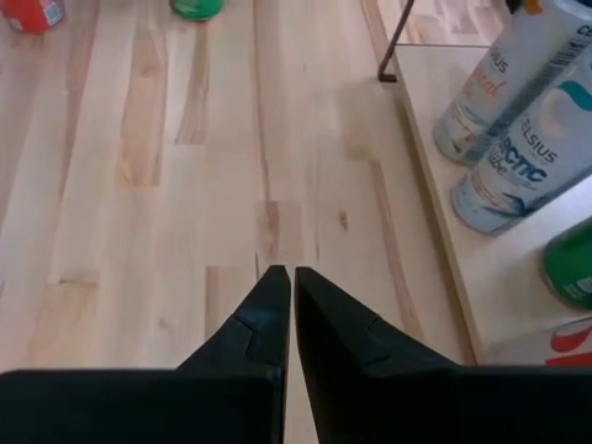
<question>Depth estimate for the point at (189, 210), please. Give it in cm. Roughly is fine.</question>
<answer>36</answer>
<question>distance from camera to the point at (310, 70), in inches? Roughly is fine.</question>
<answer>18</answer>
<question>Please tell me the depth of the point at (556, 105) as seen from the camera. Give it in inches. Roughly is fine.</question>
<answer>9</answer>
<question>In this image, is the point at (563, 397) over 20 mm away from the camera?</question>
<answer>Yes</answer>
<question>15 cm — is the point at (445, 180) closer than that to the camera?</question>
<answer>No</answer>
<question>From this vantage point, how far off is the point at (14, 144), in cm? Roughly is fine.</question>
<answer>36</answer>
